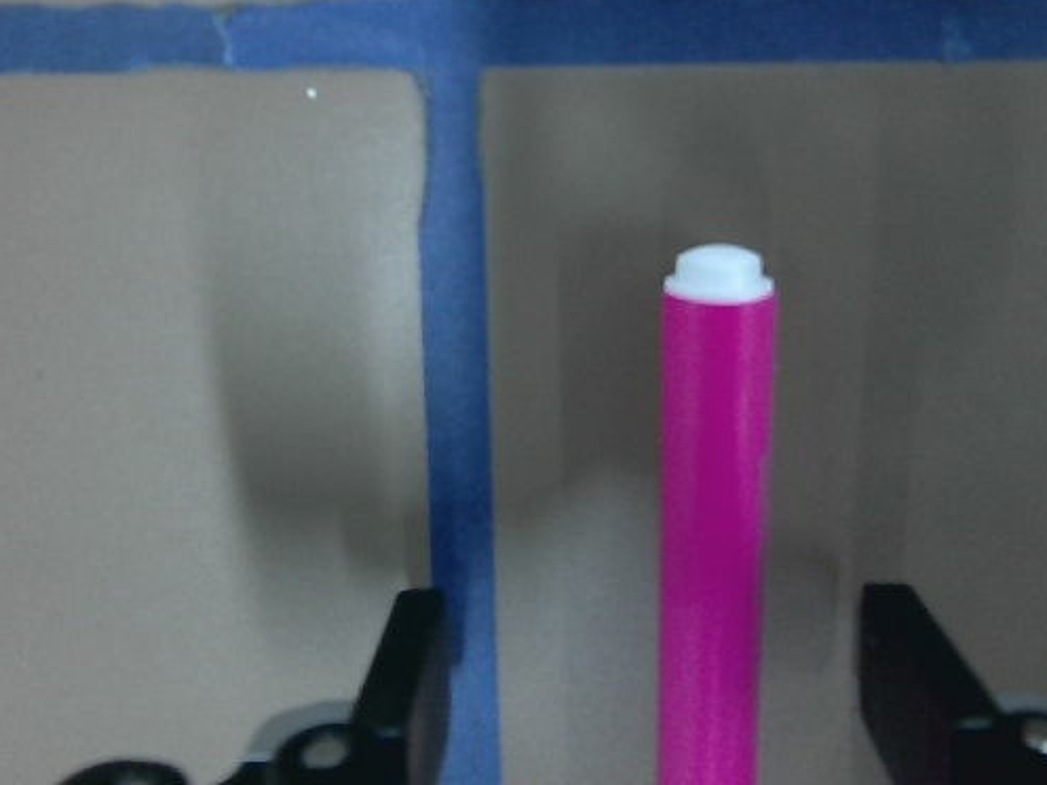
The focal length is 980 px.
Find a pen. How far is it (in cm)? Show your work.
Position in the image: (718, 511)
Endpoints: (662, 513), (765, 514)
Size in the image = sqrt((765 - 662)^2 + (514 - 513)^2) = 103 px
True size ≈ 1.5 cm
Depth = focal length * true size / size in the image = 980 * 1.5 / 103 = 14.3 cm
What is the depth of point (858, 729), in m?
0.159
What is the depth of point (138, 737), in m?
0.161
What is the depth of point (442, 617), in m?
0.145
